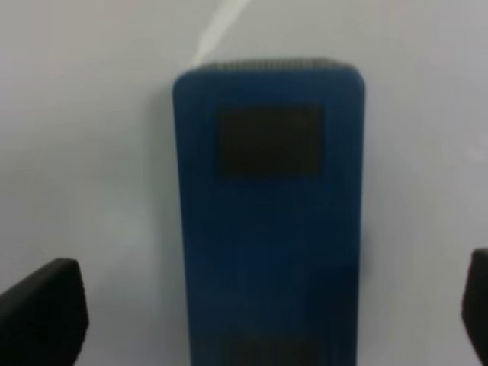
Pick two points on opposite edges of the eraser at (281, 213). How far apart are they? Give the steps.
True size ≈ 5.0 cm
Endpoints: (181, 213), (360, 213)
Apparent size = 360 - 181 = 179 px
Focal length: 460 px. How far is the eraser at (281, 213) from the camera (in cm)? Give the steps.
Distance from the camera = focal length * true size / apparent size = 460 * 5.0 / 179 = 12.8 cm
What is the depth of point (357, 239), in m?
0.128
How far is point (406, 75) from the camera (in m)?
0.141
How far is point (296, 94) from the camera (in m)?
0.121
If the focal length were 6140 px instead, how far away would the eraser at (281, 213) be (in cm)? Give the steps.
Distance from the camera = focal length * true size / apparent size = 6140 * 5.0 / 179 = 171.5 cm
